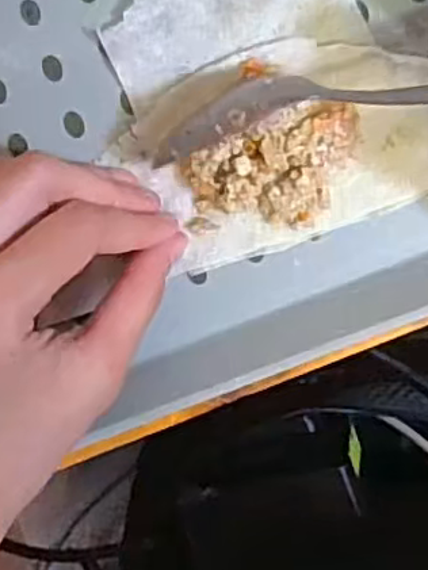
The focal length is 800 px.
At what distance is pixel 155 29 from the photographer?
0.849 ft

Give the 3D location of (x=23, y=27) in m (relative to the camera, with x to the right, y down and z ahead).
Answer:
(-0.065, -0.088, 0.260)

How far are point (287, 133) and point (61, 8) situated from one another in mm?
89

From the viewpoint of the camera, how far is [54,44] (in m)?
0.262

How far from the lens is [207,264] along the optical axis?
0.904ft

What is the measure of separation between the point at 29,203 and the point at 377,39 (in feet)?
0.425

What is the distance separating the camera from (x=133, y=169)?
10.63 inches

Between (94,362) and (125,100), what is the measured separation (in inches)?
3.50

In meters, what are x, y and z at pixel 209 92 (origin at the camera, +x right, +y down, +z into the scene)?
(-0.001, -0.064, 0.261)

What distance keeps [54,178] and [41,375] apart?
0.057 m

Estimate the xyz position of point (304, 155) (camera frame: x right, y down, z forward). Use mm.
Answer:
(30, -43, 262)

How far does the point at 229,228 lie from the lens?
0.892ft

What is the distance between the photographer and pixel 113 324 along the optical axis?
244 mm

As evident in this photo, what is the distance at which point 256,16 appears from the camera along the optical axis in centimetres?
26.0

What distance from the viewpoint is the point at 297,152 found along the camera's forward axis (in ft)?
0.858

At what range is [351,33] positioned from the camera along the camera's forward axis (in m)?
0.261
